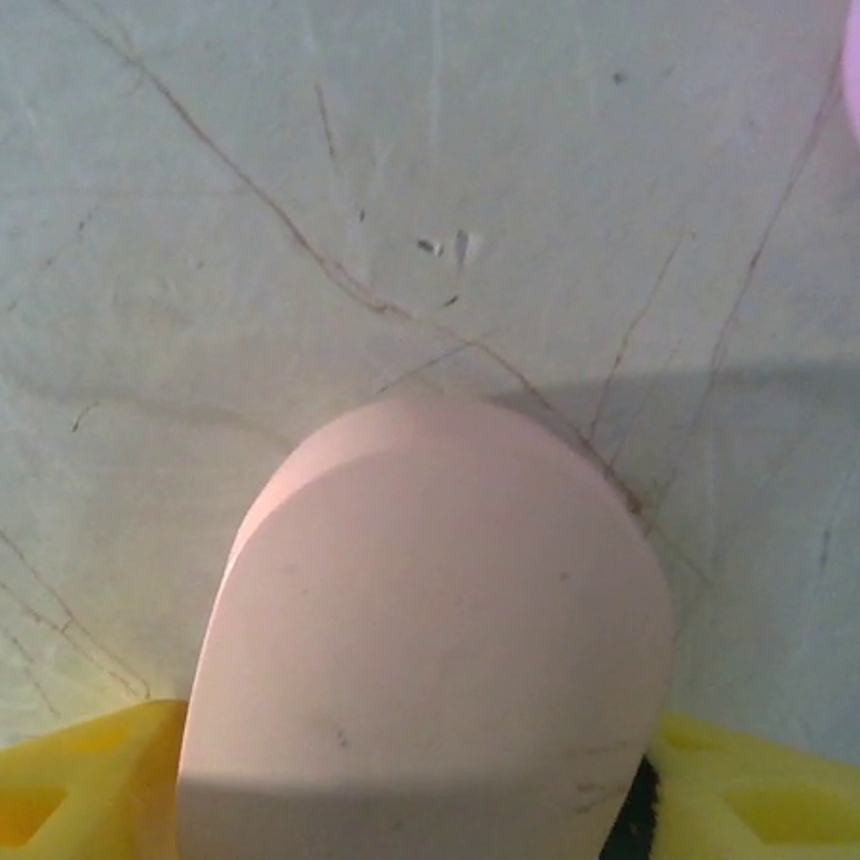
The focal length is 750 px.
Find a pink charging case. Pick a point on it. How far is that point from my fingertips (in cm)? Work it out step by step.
Where the fingertips would meet: pixel (391, 741), depth ≈ 9.3 cm
Pink charging case: pixel (427, 628), depth ≈ 6.6 cm
Ahead = object depth - fingertip depth = 6.6 - 9.3 = -2.7 cm
Right of the fingertips ≈ 0.3 cm
Down from the fingertips ≈ -2.0 cm
Distance = √(ahead² + right² + down²) = √((-2.7)² + 0.3² + (-2.0)²) = 3.4 cm
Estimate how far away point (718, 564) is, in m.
0.087
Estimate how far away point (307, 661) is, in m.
0.067
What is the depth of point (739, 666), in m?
0.091
